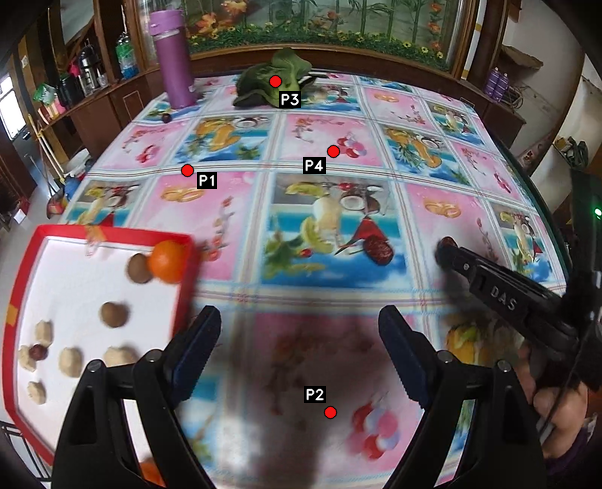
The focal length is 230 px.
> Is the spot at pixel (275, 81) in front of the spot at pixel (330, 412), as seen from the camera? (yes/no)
no
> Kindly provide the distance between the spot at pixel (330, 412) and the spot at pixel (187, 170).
Approximately 28.0 centimetres.
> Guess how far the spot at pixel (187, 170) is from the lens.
About 24.3 centimetres.
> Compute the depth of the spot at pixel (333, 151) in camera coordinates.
It's roughly 26.6 centimetres from the lens.
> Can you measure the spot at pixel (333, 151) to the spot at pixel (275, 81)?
15.2 centimetres
